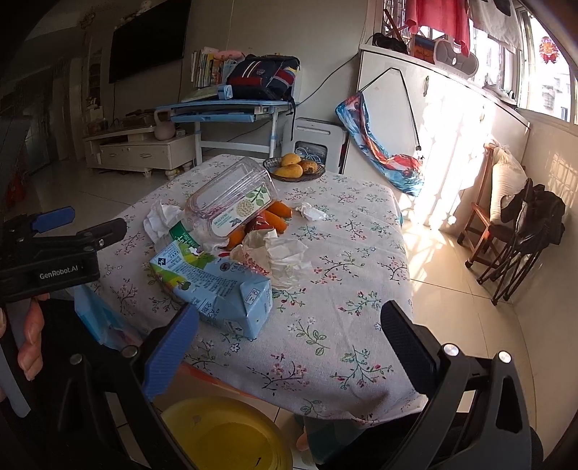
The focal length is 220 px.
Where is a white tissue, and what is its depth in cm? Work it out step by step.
Location: (307, 211)
Edge pixels: (297, 205), (323, 220)
Size in the image = √((323 - 297)² + (220 - 205)²) = 30 px
True size ≈ 4.8 cm
Depth = focal length × true size / size in the image = 220 × 4.8 / 30 = 35.2 cm
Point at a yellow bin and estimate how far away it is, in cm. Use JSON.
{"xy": [217, 421], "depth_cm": 34.4}
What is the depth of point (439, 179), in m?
1.054
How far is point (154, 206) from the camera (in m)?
0.325
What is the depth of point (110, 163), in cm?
152.8
